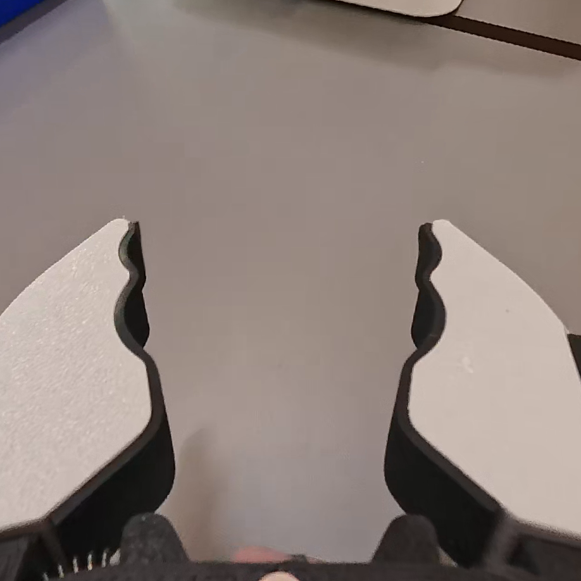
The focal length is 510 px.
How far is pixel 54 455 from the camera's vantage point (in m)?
0.069

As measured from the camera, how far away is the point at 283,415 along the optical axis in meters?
0.207

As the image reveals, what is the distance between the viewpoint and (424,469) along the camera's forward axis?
73mm

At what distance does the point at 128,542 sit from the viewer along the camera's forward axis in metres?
0.060

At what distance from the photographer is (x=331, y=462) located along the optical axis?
0.197 m

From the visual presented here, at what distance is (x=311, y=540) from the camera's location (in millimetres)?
183

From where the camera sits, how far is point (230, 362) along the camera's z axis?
21.9 cm

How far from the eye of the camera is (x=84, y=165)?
28.8cm

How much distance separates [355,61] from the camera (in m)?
0.343
